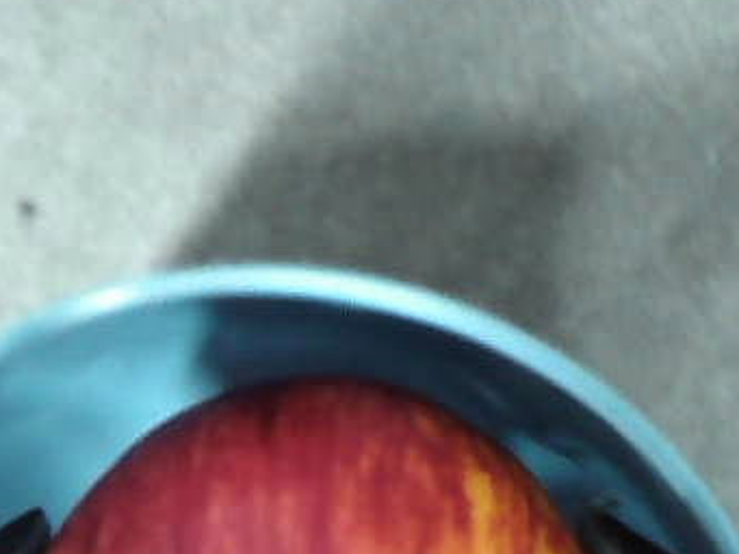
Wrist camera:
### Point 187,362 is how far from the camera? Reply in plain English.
The camera sees point 187,362 at a depth of 14.1 centimetres.

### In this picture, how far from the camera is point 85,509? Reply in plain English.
From the look of it, point 85,509 is 10.5 centimetres from the camera.

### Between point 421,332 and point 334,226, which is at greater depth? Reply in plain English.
Between point 421,332 and point 334,226, the object deeper in the scene is point 334,226.

